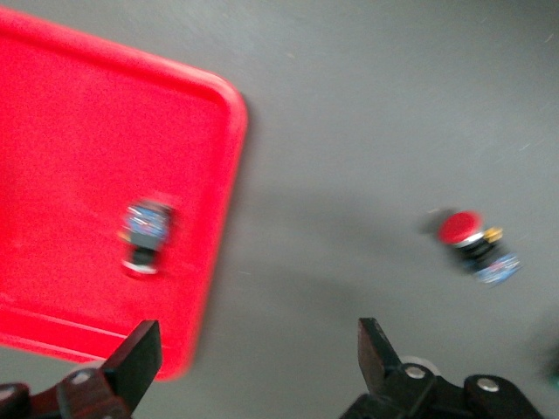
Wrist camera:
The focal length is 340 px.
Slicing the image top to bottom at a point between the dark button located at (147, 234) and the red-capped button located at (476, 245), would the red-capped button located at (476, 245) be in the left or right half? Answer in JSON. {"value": "right"}
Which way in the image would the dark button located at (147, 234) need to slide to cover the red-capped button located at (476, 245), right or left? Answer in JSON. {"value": "right"}
